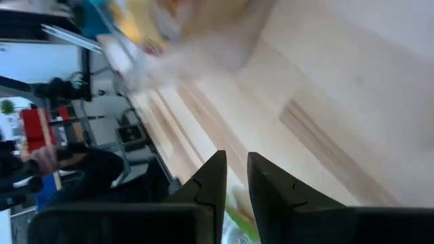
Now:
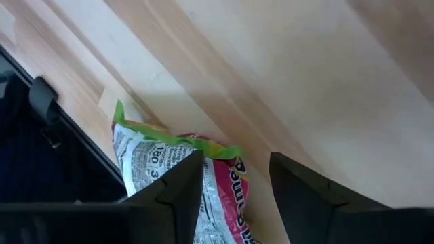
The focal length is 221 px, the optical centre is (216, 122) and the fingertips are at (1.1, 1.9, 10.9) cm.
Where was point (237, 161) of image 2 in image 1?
out of view
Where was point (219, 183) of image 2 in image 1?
out of view
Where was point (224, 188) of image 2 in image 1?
out of view
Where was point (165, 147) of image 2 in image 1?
[248, 238]
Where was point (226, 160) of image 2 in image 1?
out of view
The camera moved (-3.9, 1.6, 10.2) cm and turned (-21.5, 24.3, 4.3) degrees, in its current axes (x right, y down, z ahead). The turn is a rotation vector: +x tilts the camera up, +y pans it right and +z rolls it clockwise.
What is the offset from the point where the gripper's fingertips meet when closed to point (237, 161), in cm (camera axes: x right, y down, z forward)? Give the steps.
Match in image 1: out of view, so can't triangulate
Depth ≈ 11.8 cm
Right of the camera = (x - centre x) × depth / focal length = (237 - 216) × 11.8 / 221 = 1.1 cm
Down from the camera = (y - centre y) × depth / focal length = (161 - 122) × 11.8 / 221 = 2.1 cm
Offset = (right, down, depth) - fingertips = (1.1, 2.1, 11.8) - (1.1, 1.9, 10.9) = (0.0, 0.2, 0.9) cm
If I closed now, would that point be between the fingertips? maybe
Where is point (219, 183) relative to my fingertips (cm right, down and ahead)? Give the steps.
Match in image 1: out of view, so can't triangulate
Depth ≈ 11.2 cm
Right of the camera = (x - centre x) × depth / focal length = (219 - 216) × 11.2 / 221 = 0.2 cm
Down from the camera = (y - centre y) × depth / focal length = (183 - 122) × 11.2 / 221 = 3.1 cm
Offset = (right, down, depth) - fingertips = (0.2, 3.1, 11.2) - (1.1, 1.9, 10.9) = (-0.9, 1.2, 0.3) cm
If I closed now, would that point be between the fingertips? maybe
